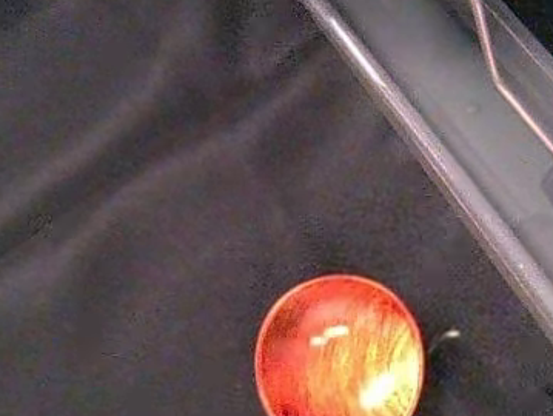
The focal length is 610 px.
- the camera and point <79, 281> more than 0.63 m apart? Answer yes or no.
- no
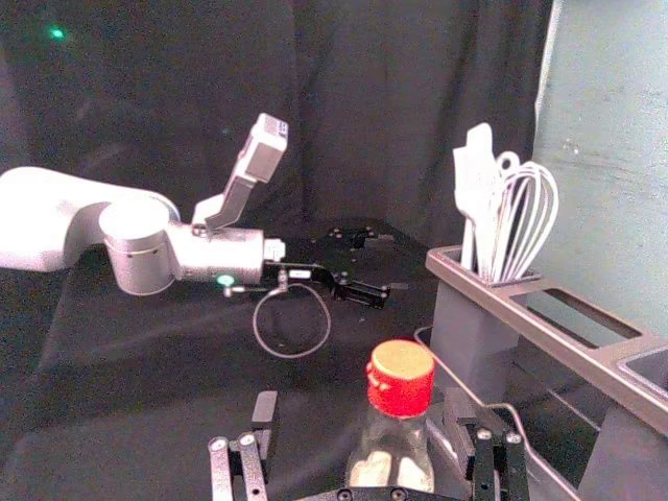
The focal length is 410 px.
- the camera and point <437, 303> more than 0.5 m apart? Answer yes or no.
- no
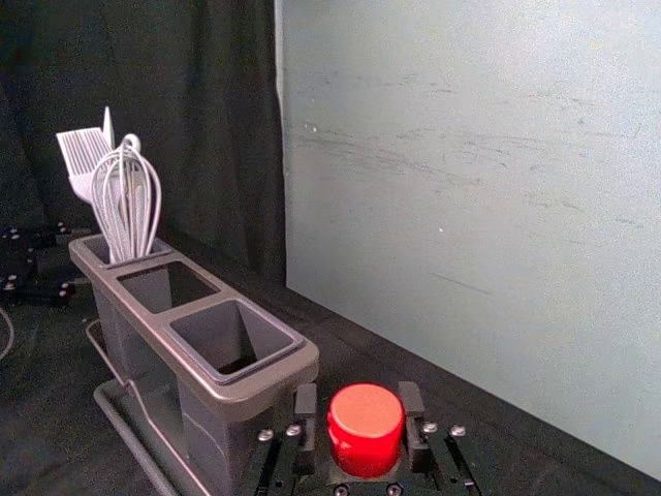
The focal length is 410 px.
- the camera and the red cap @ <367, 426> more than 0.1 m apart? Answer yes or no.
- yes
